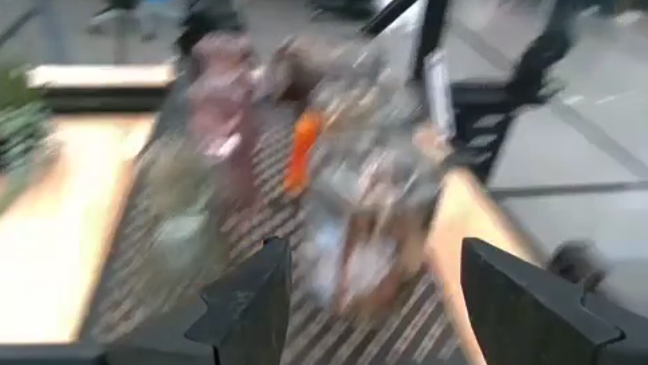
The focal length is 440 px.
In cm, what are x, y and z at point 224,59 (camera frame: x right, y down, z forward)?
(-7.9, -9.8, 35.1)

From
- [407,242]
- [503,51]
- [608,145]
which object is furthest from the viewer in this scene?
[503,51]

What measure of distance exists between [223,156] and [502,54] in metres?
3.364

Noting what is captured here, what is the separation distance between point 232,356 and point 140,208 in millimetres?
281

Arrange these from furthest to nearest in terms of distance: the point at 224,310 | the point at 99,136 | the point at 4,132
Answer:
the point at 99,136 > the point at 4,132 > the point at 224,310

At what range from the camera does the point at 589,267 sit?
16.85 inches

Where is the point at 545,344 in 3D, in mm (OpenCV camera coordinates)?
(36, 26, 69)

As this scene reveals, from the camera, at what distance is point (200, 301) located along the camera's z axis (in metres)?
0.072

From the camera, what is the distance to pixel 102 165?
0.573 meters

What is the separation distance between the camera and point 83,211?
0.503m

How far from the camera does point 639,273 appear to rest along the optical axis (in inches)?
29.85

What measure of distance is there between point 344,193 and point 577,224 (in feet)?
6.334

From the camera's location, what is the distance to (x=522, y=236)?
1.754ft

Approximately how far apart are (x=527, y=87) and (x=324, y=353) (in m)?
0.756

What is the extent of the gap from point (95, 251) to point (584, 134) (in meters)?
2.674

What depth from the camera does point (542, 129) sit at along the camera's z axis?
2.454 meters

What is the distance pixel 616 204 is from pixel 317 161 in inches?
86.36

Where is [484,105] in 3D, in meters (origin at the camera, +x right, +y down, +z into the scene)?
(0.304, -0.146, 0.808)

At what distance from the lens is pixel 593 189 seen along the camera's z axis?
2.018 m

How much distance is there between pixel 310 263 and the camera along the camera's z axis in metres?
0.243

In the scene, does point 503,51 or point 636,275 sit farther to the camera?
point 503,51

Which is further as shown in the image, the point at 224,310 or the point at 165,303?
the point at 165,303

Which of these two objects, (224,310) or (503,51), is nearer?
(224,310)
